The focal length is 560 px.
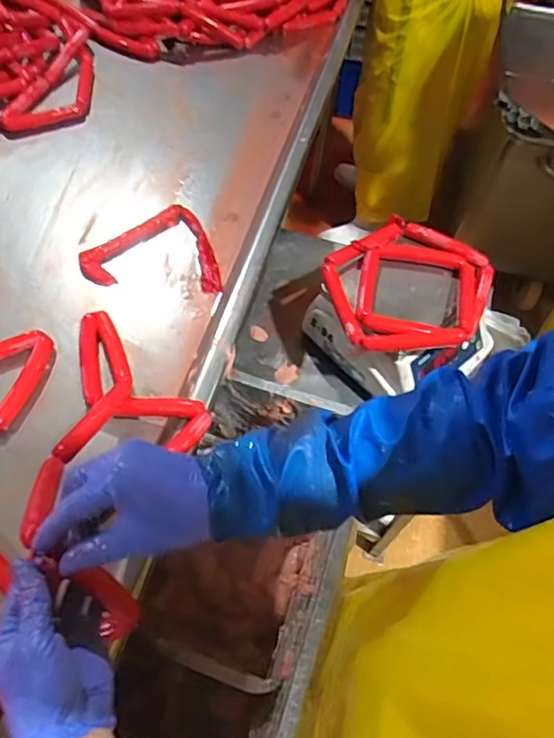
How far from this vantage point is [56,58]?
109.0 centimetres

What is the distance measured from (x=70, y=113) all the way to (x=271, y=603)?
0.935 meters

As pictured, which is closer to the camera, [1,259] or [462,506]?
[462,506]

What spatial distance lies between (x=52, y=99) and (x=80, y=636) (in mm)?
983

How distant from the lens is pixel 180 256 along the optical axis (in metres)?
0.870

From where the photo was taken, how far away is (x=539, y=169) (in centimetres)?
133.1

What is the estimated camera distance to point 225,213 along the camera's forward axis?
94.0cm

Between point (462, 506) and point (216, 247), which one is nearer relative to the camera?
point (462, 506)

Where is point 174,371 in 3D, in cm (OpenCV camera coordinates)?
(-13.9, 0.3, 75.9)

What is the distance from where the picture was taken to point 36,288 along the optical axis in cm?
83.6

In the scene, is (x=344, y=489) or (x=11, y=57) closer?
(x=344, y=489)

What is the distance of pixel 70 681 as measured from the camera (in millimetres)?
393

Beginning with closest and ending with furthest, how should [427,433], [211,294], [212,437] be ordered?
[427,433], [211,294], [212,437]

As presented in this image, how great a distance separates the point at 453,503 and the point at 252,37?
1309mm

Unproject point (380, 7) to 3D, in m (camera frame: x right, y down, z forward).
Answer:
(0.275, -0.956, 1.479)

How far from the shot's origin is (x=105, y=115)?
1.041 metres

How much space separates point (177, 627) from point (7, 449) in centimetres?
39.9

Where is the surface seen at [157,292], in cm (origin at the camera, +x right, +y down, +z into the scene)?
(-17.9, -11.5, 83.9)

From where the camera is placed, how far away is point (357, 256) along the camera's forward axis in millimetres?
900

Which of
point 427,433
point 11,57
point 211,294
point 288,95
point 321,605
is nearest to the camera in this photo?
point 427,433

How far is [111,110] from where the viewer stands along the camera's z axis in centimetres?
104.9

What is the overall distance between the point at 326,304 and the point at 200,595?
501 millimetres

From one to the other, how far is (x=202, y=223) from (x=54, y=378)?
1.141 ft
